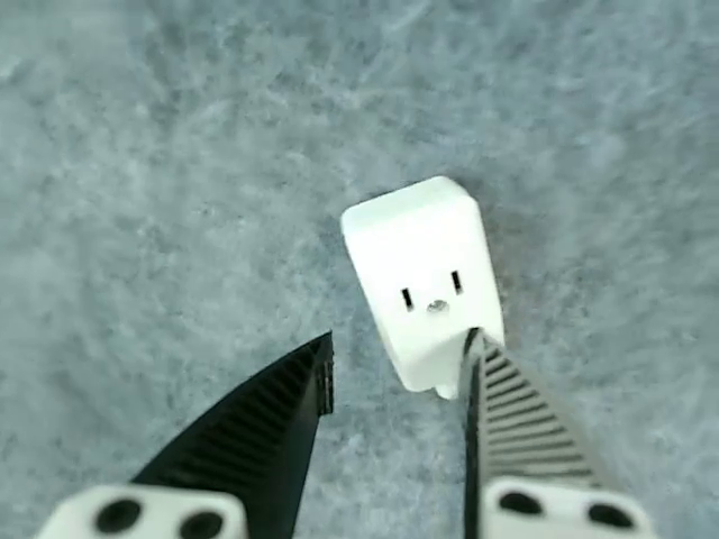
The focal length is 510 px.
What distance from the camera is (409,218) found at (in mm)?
105

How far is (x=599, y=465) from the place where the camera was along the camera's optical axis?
3.21 inches

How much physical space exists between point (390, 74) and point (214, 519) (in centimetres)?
8.5

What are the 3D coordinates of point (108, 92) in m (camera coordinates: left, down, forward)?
(0.050, -0.035, 0.102)

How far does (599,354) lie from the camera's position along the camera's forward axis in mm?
134

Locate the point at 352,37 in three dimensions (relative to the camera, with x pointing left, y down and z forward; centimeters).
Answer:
(0.2, -4.5, 10.0)

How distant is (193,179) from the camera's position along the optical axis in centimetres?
11.0

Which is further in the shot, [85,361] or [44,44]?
[85,361]

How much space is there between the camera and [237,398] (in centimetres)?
10.0

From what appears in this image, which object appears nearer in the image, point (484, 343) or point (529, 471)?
point (529, 471)

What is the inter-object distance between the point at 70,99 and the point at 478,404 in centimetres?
10.0

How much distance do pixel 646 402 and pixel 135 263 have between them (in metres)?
0.139

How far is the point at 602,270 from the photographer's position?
0.124 m

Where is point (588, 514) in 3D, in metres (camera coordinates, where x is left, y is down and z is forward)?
(-0.032, 0.035, 0.072)

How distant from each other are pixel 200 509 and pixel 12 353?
83mm

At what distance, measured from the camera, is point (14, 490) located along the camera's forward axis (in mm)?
144

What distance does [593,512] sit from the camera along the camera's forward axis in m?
0.072

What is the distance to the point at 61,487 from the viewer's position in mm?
144

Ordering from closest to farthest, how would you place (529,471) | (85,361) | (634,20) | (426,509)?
(529,471)
(634,20)
(85,361)
(426,509)

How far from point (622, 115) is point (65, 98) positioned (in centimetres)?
11.5

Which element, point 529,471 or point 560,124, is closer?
point 529,471

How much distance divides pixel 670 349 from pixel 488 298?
5.9cm

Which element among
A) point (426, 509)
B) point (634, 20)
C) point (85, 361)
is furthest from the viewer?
point (426, 509)
